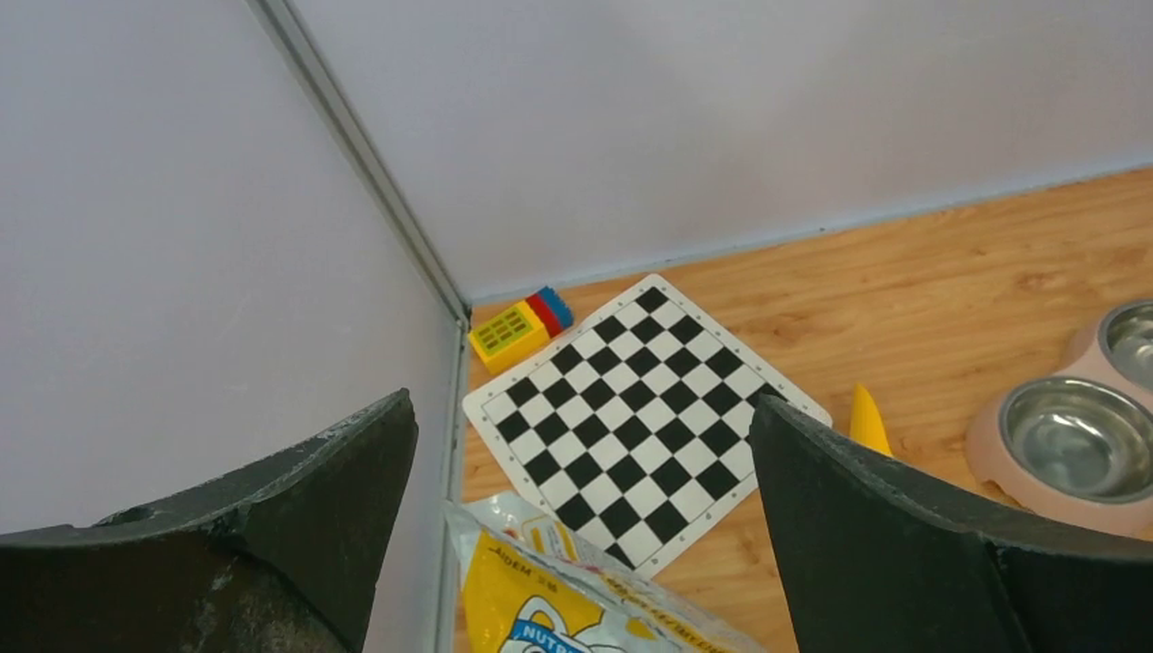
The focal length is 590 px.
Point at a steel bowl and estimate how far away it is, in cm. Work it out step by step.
Pixel: (1126, 325)
Opposite edges: (1125, 305), (1125, 377)
Apparent size = 377 - 305 = 72 px
Physical size ≈ 7.8 cm
Depth = focal length * physical size / apparent size = 590 * 7.8 / 72 = 63.9 cm
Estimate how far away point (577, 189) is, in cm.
78.8
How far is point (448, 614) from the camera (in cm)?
64.5
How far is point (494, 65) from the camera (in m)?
0.656
